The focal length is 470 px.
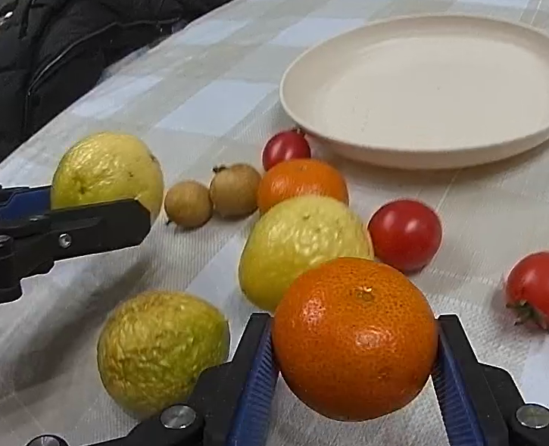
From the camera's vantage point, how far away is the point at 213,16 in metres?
0.619

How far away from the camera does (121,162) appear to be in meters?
0.215

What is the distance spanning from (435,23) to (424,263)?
26.0 centimetres

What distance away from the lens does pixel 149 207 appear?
0.223 meters

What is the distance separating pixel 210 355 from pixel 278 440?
40 millimetres

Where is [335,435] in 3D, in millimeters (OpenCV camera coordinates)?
(20, 77, 155)

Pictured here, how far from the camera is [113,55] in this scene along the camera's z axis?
33.96 inches

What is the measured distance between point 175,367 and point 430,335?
0.090 metres

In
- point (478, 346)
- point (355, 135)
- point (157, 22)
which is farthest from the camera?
point (157, 22)

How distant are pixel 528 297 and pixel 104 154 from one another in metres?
0.195

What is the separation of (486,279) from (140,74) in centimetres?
44.9

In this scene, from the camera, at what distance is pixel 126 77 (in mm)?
512

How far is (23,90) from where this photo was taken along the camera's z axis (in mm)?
728

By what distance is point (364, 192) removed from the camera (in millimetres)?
248

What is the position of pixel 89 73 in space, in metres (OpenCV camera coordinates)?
(-0.360, -0.276, 0.805)

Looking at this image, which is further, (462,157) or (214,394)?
(462,157)

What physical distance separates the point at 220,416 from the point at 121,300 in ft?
0.565

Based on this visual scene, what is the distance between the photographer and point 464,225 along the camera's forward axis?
8.26 inches

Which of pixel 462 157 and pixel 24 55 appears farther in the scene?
pixel 24 55

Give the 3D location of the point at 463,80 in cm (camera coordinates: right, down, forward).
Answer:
(13.4, -10.3, 30.4)

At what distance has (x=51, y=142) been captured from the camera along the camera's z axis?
0.434 m

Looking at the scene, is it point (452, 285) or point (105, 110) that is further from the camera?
point (105, 110)

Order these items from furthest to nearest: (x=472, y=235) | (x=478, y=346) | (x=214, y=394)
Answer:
(x=472, y=235), (x=478, y=346), (x=214, y=394)
